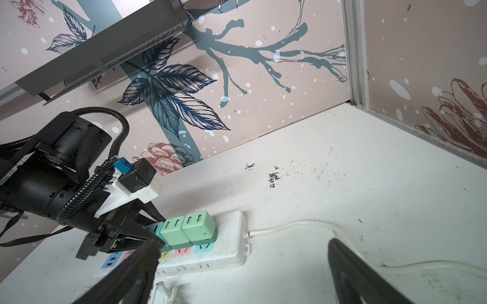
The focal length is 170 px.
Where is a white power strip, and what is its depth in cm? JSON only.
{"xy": [220, 254], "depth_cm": 25.0}
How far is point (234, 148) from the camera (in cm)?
59.1
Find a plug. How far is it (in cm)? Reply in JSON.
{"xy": [200, 228], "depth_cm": 25.2}
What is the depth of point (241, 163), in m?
0.494
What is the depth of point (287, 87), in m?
0.558
